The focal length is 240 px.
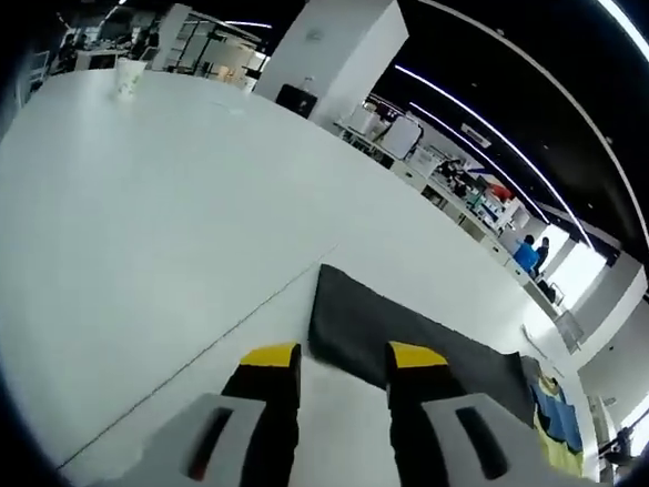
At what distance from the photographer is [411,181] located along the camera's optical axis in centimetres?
203.5

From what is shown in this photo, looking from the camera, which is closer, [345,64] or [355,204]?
[355,204]

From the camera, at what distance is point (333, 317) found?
15.3 centimetres

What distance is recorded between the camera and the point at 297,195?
0.927 feet

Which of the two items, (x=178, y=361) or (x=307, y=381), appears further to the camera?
(x=307, y=381)

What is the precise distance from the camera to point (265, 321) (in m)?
0.127

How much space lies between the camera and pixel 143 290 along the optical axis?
0.096 metres

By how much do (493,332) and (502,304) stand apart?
0.195 meters

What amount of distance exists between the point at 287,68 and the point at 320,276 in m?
2.641

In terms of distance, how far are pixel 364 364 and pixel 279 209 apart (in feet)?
0.549

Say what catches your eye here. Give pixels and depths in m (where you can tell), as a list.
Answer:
- T-shirt (554, 422)
- paper cup (130, 77)
- white table (141, 231): 0.121 m
- template mat (418, 340): 0.175 m

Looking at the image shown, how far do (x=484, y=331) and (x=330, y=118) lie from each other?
2558 millimetres

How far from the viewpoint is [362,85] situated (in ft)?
7.558

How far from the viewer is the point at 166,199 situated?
15.7cm

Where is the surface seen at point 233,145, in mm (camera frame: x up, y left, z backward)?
(146, 139, -312)

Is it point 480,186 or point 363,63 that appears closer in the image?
point 363,63

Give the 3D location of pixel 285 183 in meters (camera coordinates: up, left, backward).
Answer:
(0.078, 0.051, -0.295)

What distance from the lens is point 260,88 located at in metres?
2.135
